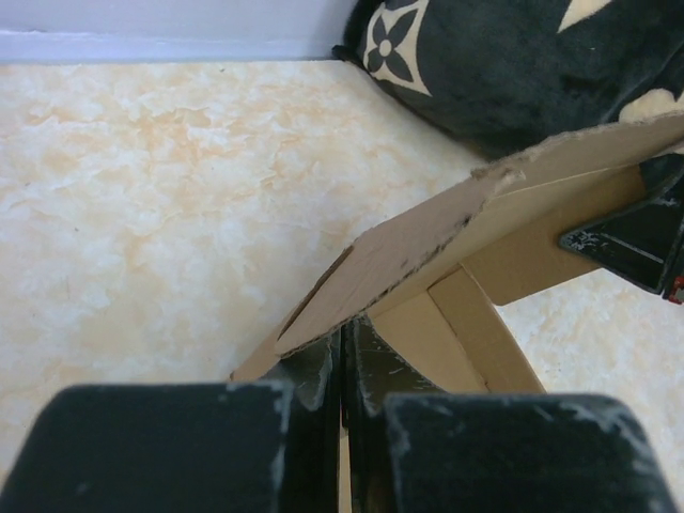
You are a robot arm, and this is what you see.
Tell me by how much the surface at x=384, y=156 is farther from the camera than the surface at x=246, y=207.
Something like 104 mm.
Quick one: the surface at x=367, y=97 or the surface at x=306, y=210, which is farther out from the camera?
The surface at x=367, y=97, it's more distant.
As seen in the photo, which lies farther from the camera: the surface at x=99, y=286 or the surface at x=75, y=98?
The surface at x=75, y=98, it's more distant.
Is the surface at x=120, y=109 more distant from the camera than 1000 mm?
Nope
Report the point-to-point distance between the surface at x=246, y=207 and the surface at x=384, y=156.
About 198 mm, straight-line.
